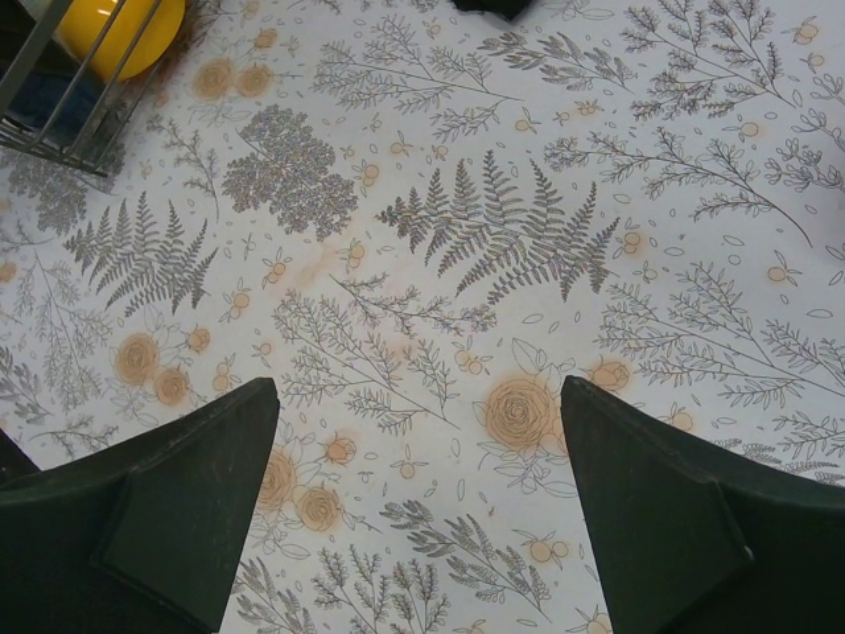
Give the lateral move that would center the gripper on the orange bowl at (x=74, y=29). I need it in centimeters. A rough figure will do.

Left: 26 cm.

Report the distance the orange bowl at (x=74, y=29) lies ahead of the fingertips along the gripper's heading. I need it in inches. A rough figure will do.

Approx. 13 in.

